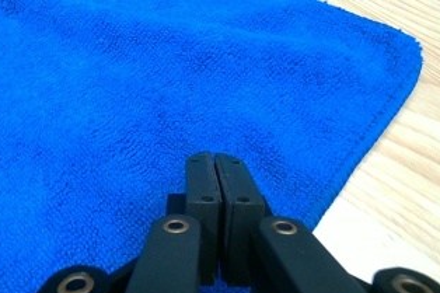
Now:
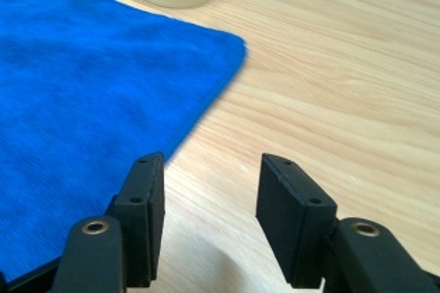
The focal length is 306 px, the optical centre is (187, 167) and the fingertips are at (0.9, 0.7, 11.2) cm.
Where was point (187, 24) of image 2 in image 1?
[334, 9]
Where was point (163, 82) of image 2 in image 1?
[302, 102]
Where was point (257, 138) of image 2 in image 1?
[410, 194]
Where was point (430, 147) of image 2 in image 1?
out of view
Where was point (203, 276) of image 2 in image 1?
out of view
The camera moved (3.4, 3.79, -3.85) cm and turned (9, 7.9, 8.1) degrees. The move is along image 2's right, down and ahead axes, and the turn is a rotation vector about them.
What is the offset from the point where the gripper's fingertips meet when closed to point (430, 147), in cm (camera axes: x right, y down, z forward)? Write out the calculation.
Match in image 1: out of view, so can't triangulate
Estimated depth ≈ 18.7 cm
Right of the camera ≈ 15.1 cm
Down from the camera ≈ -1.2 cm
Offset = (right, down, depth) - fingertips = (15.1, -1.2, 18.7) - (0.9, 0.7, 11.2) = (14.2, -1.9, 7.5) cm
Between the fingers? no
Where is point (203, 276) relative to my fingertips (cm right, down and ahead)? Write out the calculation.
Match in image 1: out of view, so can't triangulate
Estimated depth ≈ 13.8 cm
Right of the camera = (x - centre x) · depth / focal length = (203 - 187) · 13.8 / 306 = 0.7 cm
Down from the camera = (y - centre y) · depth / focal length = (276 - 167) · 13.8 / 306 = 4.9 cm
Offset = (right, down, depth) - fingertips = (0.7, 4.9, 13.8) - (0.9, 0.7, 11.2) = (-0.2, 4.2, 2.6) cm
Between the fingers? no
